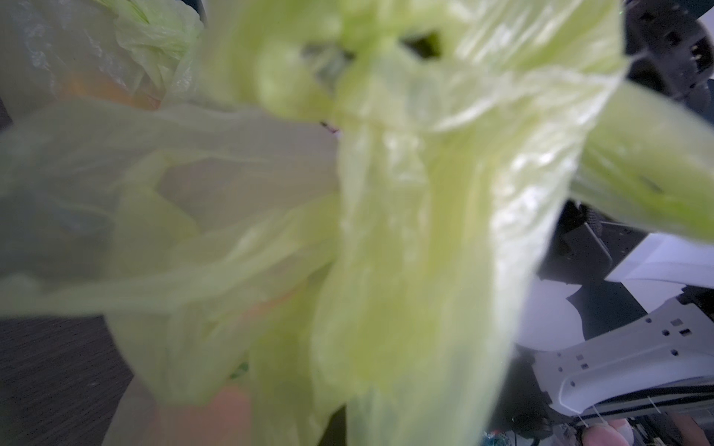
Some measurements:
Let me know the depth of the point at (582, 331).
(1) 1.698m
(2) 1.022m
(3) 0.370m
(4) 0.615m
(4)
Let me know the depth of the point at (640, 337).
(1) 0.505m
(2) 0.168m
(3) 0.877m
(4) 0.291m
(4)
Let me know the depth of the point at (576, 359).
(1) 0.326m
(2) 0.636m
(1)
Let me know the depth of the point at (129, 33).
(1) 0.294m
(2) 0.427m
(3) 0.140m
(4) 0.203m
(4)
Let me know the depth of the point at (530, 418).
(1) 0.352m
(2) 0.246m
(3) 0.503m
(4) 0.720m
(1)
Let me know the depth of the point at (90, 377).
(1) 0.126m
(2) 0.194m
(2)
